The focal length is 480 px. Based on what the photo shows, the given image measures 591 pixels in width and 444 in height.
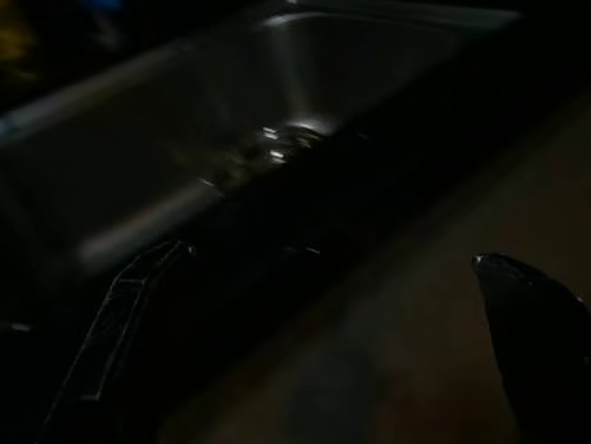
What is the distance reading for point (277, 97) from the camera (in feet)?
2.215

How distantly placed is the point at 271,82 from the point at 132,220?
266 mm

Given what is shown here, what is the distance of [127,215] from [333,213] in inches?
17.23

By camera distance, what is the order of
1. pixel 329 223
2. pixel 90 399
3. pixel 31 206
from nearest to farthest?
pixel 90 399 → pixel 329 223 → pixel 31 206

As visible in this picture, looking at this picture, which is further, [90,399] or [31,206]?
[31,206]

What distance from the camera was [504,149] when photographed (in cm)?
32.0

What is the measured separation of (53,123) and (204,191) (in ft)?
0.672

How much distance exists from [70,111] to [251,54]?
24.3cm

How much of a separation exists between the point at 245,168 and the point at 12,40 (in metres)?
0.317

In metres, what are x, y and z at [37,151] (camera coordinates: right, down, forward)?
(-0.284, -0.077, 0.524)

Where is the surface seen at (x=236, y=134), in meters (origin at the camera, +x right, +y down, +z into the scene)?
(-0.083, -0.123, 0.663)

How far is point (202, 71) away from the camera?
0.607 metres

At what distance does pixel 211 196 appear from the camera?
654mm

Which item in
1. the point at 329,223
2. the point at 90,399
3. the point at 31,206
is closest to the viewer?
the point at 90,399

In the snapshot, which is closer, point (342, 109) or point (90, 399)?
point (90, 399)

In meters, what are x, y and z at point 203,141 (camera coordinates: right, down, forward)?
(-0.124, -0.109, 0.641)

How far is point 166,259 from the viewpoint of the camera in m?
0.095

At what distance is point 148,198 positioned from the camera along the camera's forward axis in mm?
624

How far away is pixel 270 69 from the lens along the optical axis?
0.657 m

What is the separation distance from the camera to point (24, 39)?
1.866 ft

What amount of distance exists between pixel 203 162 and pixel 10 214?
0.243 m

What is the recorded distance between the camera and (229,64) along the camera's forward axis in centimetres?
62.5
